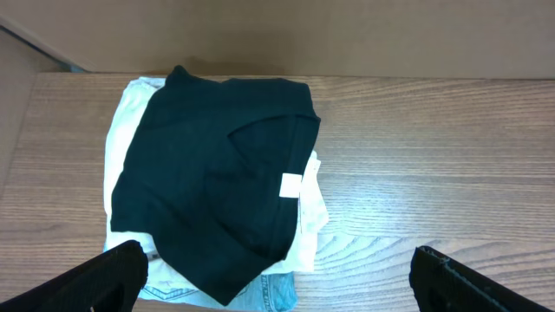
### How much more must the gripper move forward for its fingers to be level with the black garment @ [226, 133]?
0.230 meters

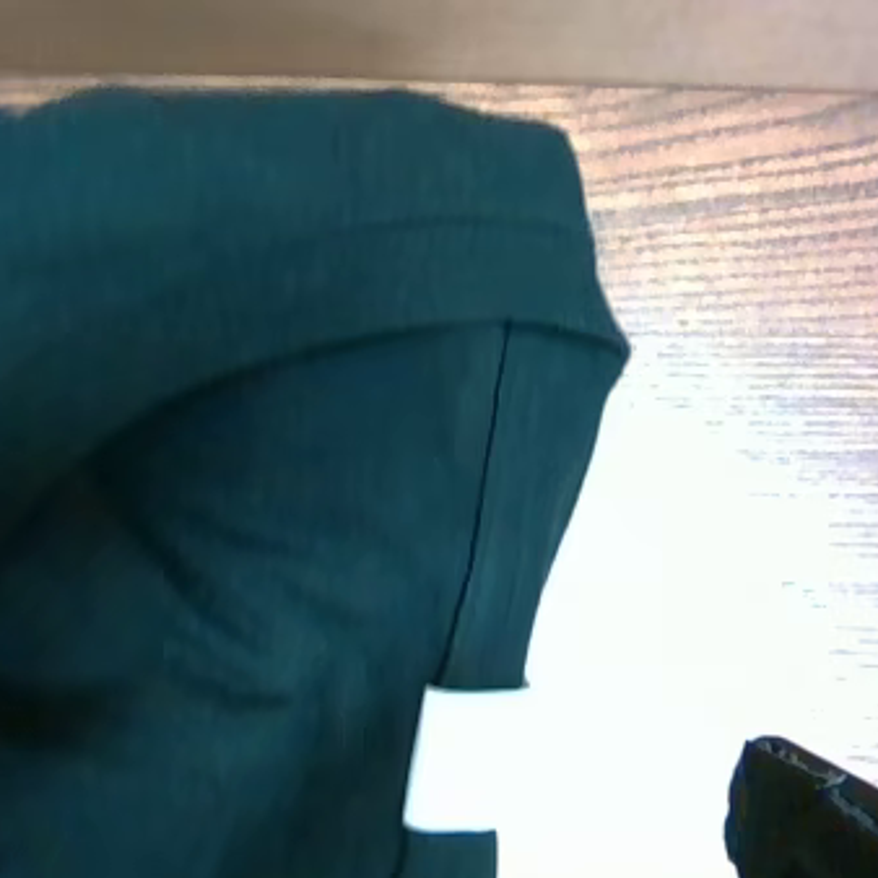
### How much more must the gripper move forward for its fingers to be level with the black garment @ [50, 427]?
0.069 meters

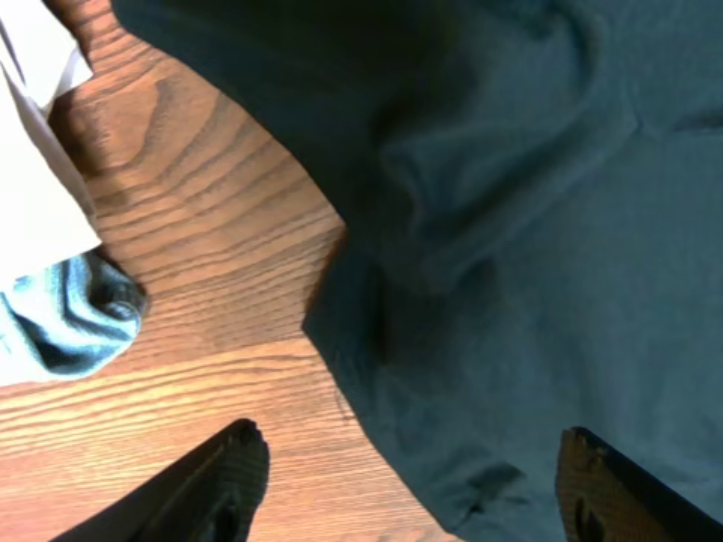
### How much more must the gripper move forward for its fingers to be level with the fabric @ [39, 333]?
0.095 meters

